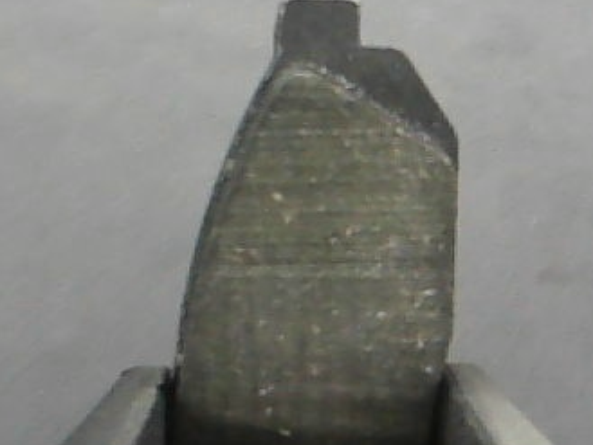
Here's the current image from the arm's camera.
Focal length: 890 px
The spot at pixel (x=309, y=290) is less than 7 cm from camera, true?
no
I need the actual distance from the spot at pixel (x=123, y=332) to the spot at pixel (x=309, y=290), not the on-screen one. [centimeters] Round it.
30
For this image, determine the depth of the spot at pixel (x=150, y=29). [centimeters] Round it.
60
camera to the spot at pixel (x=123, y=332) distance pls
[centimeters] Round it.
41
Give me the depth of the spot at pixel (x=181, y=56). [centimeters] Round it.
58
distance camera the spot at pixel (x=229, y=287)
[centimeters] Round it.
12
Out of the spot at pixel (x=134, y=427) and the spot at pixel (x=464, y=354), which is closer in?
spot at pixel (x=134, y=427)
